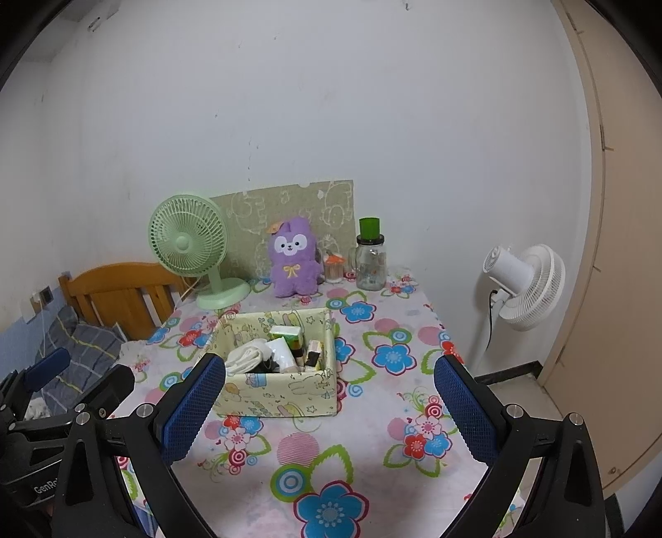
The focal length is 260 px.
Is the white floor fan @ (x=532, y=281) to the left or right of the green lid in the image?
right

in the photo, does the green desk fan @ (x=187, y=226) have to go down or up to get to the pale yellow fabric box @ (x=306, y=393)?
down

Does moving the pale yellow fabric box @ (x=306, y=393) to where the purple plush toy is mean moving it farther from the camera or closer to the camera?
farther

hey, in this photo is the green desk fan @ (x=187, y=226) on the left or right side of the white floor fan @ (x=532, y=281)?
left

Hey, quick question: would the purple plush toy be narrow enough for the gripper if the fingers open to 90 millimetres?
nope

Using the green lid as the origin, is the pale yellow fabric box @ (x=306, y=393) up or down along the image's vertical axis?
down

Relative to where the green lid is, is the pale yellow fabric box @ (x=306, y=393) closer to the lens or farther from it?
closer

In this image, would the white floor fan @ (x=532, y=281) be right or left of the pale yellow fabric box @ (x=306, y=393)?
right

